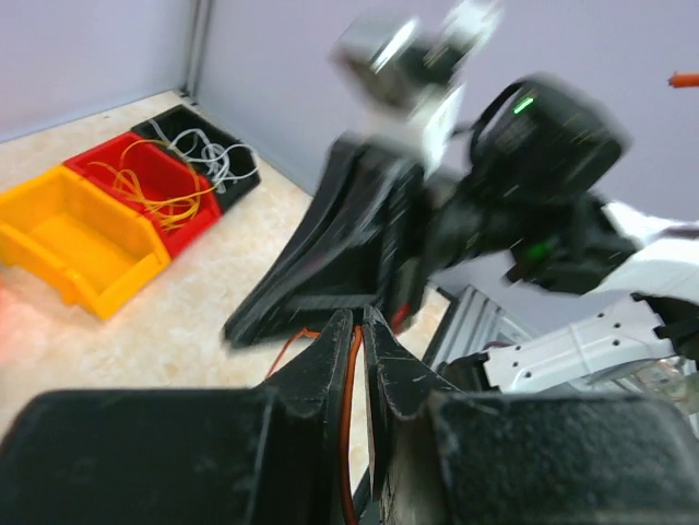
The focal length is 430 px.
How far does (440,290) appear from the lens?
0.859 meters

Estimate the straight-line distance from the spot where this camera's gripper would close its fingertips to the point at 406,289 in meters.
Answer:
0.088

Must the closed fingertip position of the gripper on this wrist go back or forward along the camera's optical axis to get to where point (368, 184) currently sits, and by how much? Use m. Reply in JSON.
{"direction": "forward", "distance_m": 0.062}

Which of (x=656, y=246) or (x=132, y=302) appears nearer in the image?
(x=656, y=246)

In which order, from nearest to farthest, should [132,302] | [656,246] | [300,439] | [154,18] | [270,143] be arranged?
1. [300,439]
2. [656,246]
3. [132,302]
4. [154,18]
5. [270,143]

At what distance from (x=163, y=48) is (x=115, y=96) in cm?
13.0

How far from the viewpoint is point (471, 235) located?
0.260 m

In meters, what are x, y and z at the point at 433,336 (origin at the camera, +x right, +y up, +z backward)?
(0.138, -0.129, -0.753)

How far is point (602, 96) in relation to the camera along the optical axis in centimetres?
59.1

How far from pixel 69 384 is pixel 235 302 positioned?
0.740 ft

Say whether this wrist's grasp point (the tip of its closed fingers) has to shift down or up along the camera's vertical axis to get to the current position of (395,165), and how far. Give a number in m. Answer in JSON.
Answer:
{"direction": "up", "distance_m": 0.067}

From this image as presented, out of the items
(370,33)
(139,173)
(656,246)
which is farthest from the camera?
(139,173)

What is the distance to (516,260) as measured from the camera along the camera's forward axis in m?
0.303

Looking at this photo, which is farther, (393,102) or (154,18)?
(154,18)

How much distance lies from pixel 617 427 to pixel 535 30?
0.688m

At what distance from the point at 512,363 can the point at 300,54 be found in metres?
0.632

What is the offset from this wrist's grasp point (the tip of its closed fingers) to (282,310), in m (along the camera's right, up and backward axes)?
(-0.038, -0.005, -0.070)

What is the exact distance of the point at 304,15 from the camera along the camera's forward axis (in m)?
0.729

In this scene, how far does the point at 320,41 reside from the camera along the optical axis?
2.428ft

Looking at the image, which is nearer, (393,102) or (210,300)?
(393,102)

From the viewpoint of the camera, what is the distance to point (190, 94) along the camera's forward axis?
3.007ft

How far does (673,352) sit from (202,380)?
535 millimetres

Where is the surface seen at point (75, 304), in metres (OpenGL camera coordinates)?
(-0.350, -0.052, -0.530)

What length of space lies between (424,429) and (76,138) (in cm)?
83.2

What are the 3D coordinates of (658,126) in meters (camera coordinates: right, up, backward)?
(0.417, 0.188, -0.581)

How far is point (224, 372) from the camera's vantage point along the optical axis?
1.829 feet

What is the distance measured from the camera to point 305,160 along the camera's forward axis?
35.17 inches
